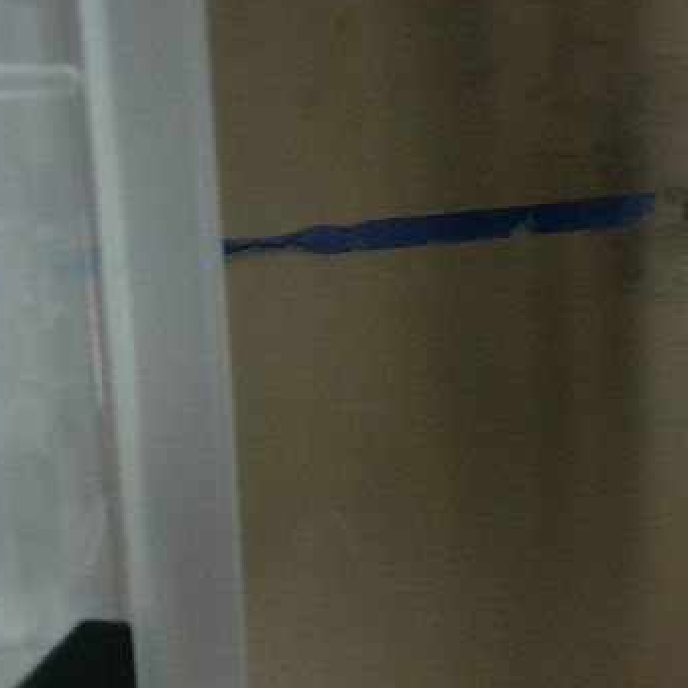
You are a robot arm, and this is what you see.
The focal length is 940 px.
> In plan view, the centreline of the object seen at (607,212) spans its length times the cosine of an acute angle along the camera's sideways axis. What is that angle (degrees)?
5
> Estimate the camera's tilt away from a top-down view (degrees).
15
